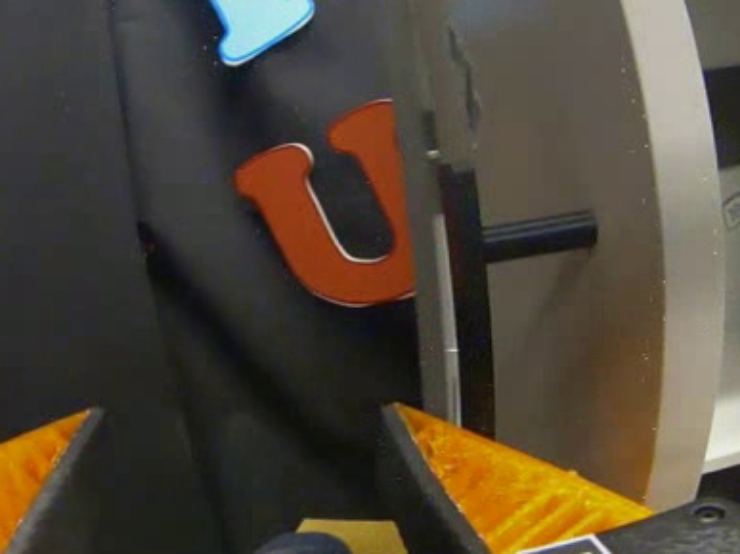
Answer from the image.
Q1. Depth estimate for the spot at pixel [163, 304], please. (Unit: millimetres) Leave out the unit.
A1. 1092

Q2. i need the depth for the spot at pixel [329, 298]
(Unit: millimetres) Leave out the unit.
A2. 1059

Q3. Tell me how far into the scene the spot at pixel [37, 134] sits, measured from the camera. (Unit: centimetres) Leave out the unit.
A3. 81.1

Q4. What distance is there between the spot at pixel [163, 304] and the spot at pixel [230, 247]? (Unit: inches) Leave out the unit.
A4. 7.1

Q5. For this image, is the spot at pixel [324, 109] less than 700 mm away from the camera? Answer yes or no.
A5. No

